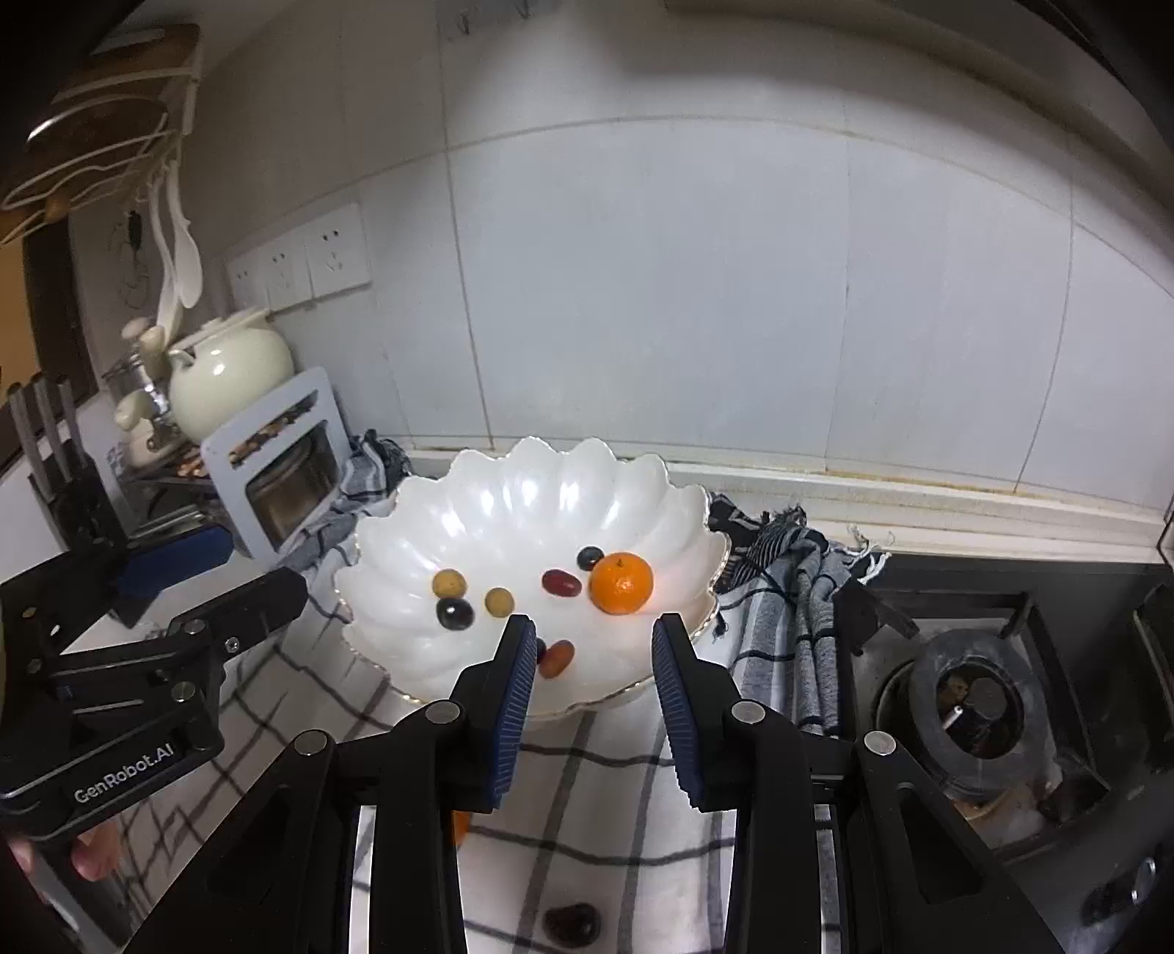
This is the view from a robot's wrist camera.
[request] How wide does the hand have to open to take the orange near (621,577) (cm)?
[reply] ~4.7 cm
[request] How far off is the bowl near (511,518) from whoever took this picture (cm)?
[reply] ~41.1 cm
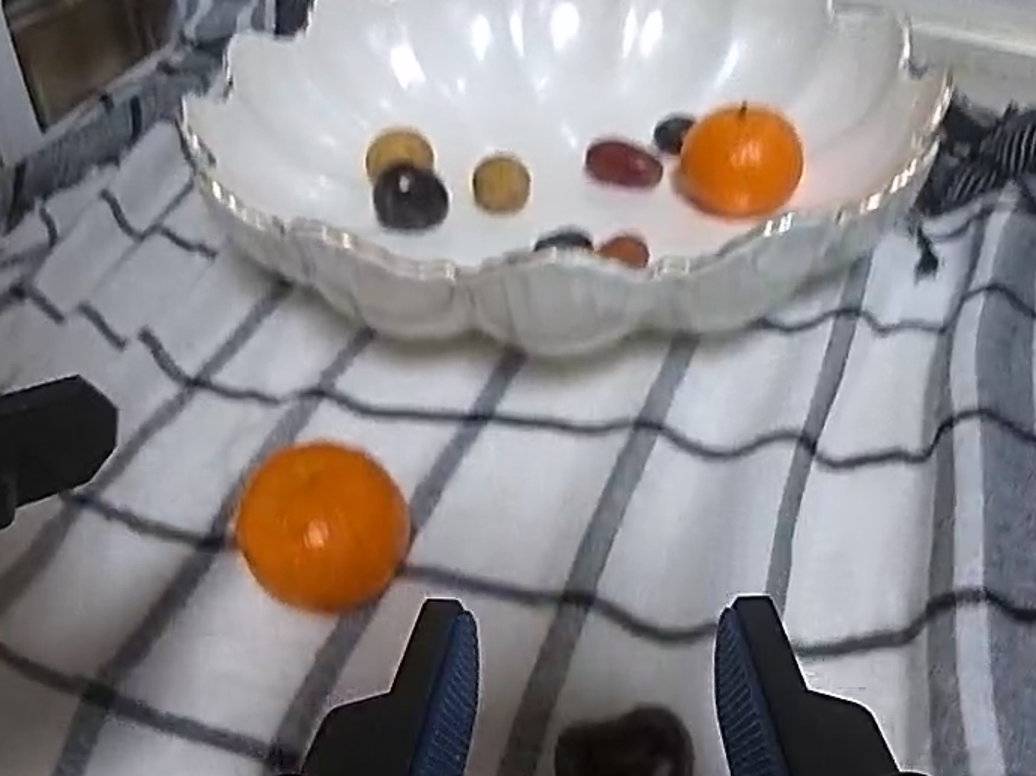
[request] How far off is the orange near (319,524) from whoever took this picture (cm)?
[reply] ~21.4 cm
